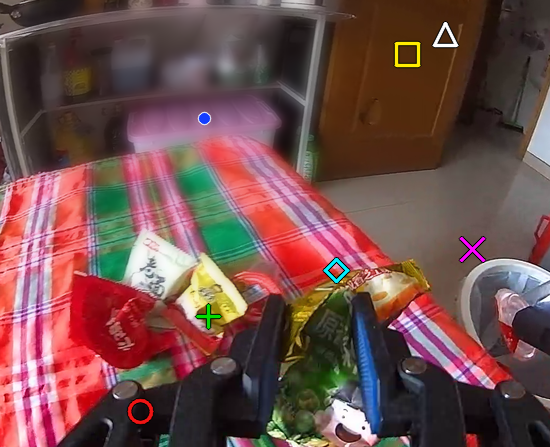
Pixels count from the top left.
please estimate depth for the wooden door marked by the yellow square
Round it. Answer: ~116 cm
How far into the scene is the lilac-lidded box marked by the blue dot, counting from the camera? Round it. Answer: ~108 cm
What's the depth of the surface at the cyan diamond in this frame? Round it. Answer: ~29 cm
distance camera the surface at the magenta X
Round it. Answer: ~115 cm
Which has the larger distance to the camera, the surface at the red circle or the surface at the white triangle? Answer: the surface at the white triangle
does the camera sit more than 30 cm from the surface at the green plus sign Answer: no
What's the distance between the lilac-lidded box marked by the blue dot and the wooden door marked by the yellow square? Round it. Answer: ~87 cm
